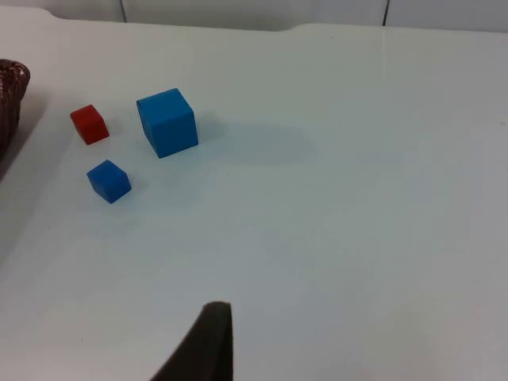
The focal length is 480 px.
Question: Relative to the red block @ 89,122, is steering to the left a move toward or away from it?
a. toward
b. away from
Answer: a. toward

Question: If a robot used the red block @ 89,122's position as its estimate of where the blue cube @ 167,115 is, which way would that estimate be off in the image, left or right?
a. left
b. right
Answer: a. left

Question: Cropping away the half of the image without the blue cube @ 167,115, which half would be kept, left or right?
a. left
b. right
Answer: a. left

